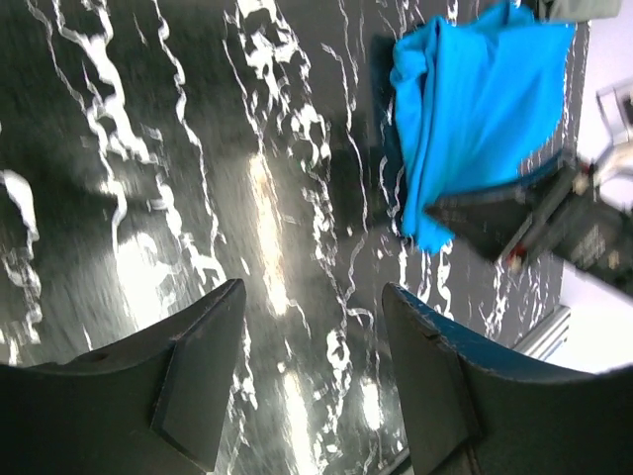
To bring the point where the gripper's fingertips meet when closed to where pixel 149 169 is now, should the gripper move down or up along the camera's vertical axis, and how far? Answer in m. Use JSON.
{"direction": "up", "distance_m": 0.060}

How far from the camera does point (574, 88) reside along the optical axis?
0.593 metres

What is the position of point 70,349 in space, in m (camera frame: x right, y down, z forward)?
(-0.136, 0.060, 0.210)

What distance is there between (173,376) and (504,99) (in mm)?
426

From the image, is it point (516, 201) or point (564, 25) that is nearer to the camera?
point (516, 201)

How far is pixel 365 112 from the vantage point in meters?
0.319

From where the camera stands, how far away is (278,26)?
0.833 feet

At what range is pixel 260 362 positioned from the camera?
0.297 meters

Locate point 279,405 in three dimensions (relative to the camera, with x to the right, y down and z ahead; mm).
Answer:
(-32, 136, 319)

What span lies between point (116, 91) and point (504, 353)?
8.47 inches

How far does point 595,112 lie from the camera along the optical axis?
64.6 cm

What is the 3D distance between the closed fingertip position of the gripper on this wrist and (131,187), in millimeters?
132

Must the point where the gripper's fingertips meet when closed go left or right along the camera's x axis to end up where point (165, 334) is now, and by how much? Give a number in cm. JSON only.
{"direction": "left", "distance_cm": 3.3}

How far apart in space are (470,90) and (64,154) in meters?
0.316

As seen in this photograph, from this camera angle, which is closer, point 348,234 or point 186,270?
point 186,270

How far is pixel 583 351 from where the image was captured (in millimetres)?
811

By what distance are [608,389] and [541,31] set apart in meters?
0.469

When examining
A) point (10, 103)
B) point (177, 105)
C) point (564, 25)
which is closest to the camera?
point (10, 103)

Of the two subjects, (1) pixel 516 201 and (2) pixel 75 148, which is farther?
(1) pixel 516 201

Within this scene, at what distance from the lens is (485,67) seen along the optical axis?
362 mm

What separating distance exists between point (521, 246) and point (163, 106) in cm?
28.2

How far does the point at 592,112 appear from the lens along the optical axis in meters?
0.645

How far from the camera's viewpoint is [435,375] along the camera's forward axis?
8.6 cm

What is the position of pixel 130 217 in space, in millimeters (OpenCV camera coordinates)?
(-107, -14, 217)

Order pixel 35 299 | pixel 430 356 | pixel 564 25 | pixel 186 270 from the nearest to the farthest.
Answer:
pixel 430 356 → pixel 35 299 → pixel 186 270 → pixel 564 25

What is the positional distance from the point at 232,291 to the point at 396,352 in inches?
2.27

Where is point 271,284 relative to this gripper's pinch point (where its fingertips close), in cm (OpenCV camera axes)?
(-3.3, 1.3, 14.1)
